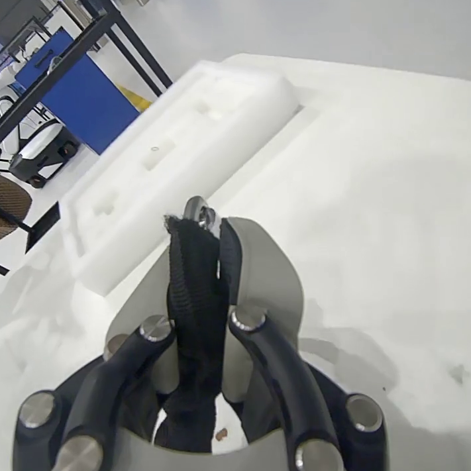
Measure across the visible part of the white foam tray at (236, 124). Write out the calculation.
Real size ~ 29.6 cm
Opposite edges: (68, 257), (265, 70)
Size in pixels = sqrt((265 - 68)**2 + (257 - 70)**2) = 272 px
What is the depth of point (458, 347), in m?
0.15
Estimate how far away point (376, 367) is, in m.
0.17
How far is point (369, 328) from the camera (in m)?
0.18
